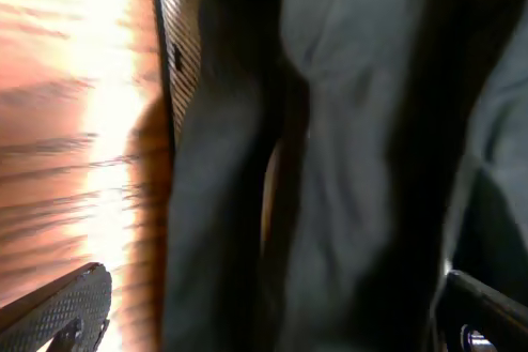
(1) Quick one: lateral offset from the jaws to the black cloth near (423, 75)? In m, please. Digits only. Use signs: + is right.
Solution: +0.071
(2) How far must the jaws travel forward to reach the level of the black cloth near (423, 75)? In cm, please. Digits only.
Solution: 9.6
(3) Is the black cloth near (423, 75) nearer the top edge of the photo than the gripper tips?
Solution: yes
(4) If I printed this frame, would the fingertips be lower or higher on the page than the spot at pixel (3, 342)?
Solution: higher
